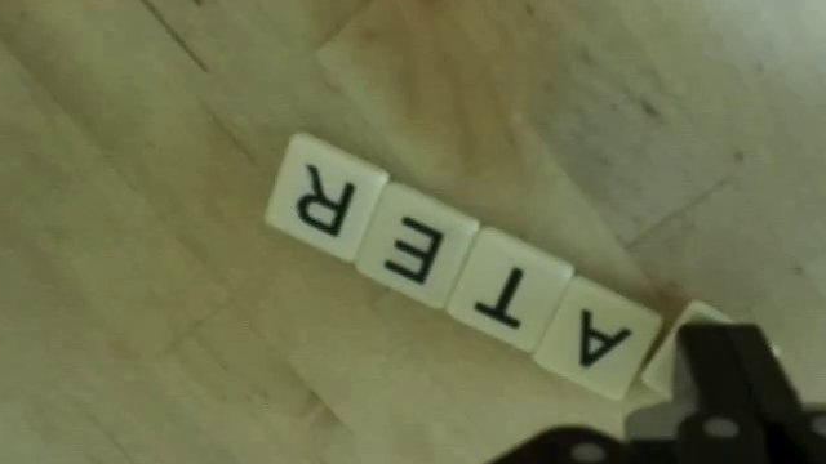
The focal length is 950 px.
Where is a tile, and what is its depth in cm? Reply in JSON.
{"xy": [327, 187], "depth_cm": 17.2}
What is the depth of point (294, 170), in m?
0.172
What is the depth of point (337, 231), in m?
0.175
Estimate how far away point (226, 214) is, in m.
0.182
